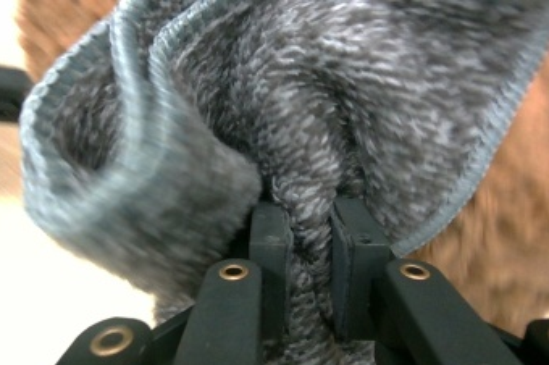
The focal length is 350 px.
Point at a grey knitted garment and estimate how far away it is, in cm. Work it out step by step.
Position in the image: (213, 100)
Edge pixels: (25, 192), (472, 192)
Size in pixels = 472 - 25 = 447 px
Physical size ≈ 10.7 cm
Depth = focal length * physical size / size in pixels = 350 * 10.7 / 447 = 8.4 cm
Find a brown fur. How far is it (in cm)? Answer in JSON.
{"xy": [540, 241], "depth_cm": 10.7}
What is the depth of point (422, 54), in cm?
8.4
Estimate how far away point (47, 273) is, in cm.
18.2
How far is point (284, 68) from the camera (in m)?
0.088
